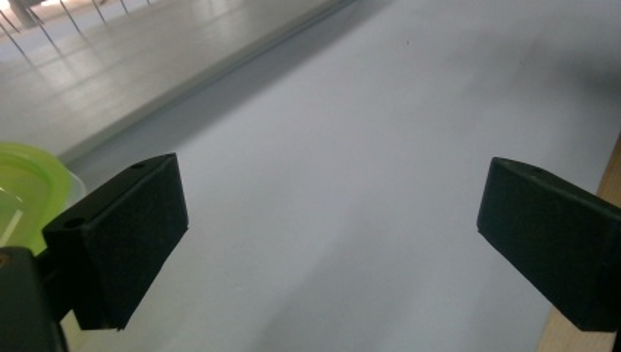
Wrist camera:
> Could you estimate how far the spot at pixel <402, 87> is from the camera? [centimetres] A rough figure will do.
~26 centimetres
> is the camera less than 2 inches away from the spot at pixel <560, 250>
No
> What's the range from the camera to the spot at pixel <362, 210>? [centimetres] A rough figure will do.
~19 centimetres
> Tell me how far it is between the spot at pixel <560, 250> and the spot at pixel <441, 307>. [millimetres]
~93 millimetres
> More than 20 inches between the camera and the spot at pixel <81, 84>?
No
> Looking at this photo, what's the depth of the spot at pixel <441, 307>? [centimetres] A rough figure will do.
~15 centimetres
